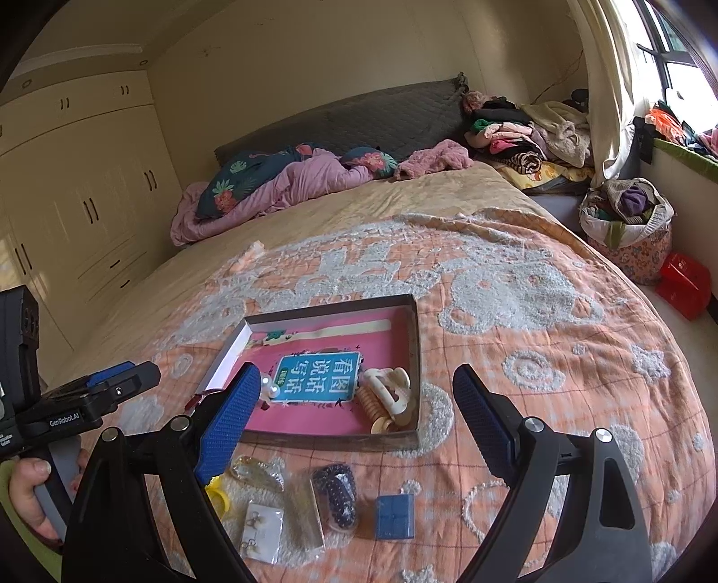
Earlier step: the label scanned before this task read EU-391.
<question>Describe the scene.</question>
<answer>A bedroom is seen from over a bed with a peach and white patterned cover, where a shallow tray with a pink inside sits among several small items. Rumpled bedding and a pile of clothes lie towards the headboard, with cream cupboards on the left and a bright window on the right. Black gripper jaws with blue pads are in the foreground, and a hand holds another device at the left.</answer>
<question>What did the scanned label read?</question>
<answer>EU-391</answer>
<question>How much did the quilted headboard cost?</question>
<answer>I can't tell the headboard's price from a photo.</answer>
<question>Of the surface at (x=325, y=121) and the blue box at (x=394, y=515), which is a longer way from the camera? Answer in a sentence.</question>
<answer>That's the surface at (x=325, y=121).</answer>
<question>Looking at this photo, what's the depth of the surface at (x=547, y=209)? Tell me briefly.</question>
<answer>1.179 metres from the camera.</answer>
